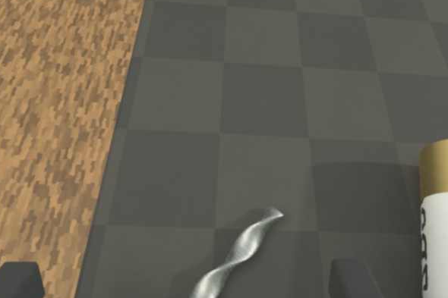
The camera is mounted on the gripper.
How would you describe where point column 276, row 50 is, relative to the fingers, on all three gripper axes? No need to be exact. Don't use digits.
=> one inch right / two inches up / four inches forward
How would you describe where point column 307, row 101 is, relative to the fingers, on all three gripper axes? No need to be exact. Don't use digits.
=> two inches right / one inch up / three inches forward
Determine if point column 80, row 296 is positioned left of the end effector. (yes/no)
=> yes
